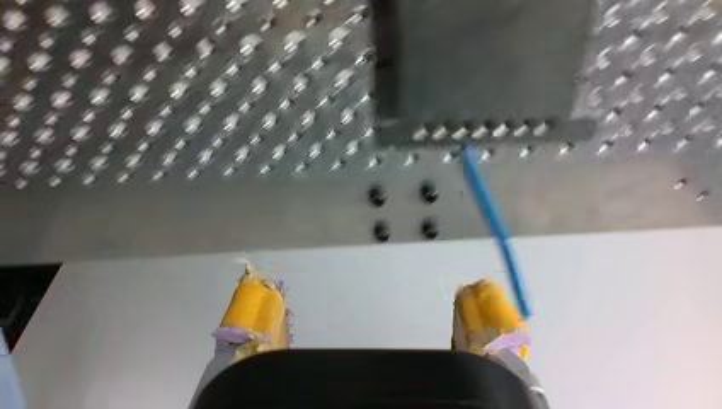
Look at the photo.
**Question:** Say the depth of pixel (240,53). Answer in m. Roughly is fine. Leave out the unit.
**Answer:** 0.24

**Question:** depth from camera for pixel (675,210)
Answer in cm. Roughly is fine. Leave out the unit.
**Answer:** 30

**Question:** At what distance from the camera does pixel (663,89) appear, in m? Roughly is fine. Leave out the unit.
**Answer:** 0.25

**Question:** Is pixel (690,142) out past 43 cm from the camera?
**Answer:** No

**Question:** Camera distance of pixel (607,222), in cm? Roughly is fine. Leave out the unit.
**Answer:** 31

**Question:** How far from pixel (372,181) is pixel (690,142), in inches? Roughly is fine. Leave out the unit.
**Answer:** 7

